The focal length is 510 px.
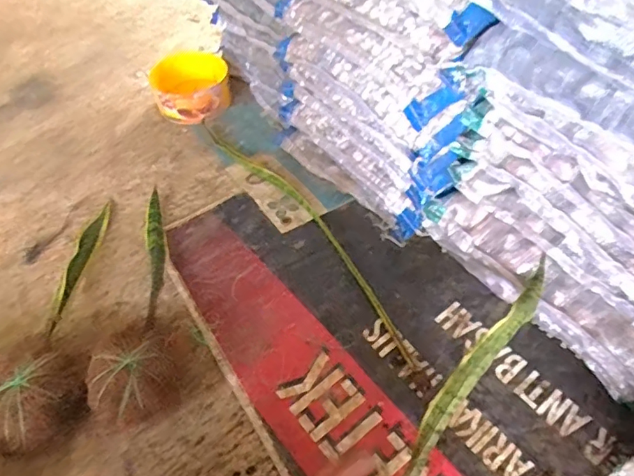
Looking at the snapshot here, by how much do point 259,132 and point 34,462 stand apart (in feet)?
1.951

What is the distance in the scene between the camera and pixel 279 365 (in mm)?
641

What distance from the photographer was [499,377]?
24.62 inches

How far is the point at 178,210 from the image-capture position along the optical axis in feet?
2.651

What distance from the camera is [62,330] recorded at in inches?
26.68

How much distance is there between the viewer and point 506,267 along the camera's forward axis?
643mm

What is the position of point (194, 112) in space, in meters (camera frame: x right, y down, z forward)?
(-0.222, -0.227, 0.918)

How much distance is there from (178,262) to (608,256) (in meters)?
0.548

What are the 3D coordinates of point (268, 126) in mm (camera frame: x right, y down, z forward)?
(-89, -204, 924)

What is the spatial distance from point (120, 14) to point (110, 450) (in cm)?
100.5

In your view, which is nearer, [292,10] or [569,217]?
[569,217]

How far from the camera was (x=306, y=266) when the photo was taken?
722 millimetres

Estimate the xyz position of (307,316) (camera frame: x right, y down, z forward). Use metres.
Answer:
(-0.013, 0.104, 0.678)

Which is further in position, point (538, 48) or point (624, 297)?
point (624, 297)

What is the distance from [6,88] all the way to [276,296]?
0.786m

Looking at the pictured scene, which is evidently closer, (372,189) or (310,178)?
(372,189)

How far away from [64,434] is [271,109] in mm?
622

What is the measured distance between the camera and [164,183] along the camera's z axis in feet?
2.788

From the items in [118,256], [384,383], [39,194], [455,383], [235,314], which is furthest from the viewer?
[39,194]

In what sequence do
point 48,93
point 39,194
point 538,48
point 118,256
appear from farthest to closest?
point 48,93 → point 39,194 → point 118,256 → point 538,48

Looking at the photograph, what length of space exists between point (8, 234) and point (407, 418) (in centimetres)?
67.1

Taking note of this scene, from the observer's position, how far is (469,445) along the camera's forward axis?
573 millimetres

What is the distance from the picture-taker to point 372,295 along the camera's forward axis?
686 millimetres
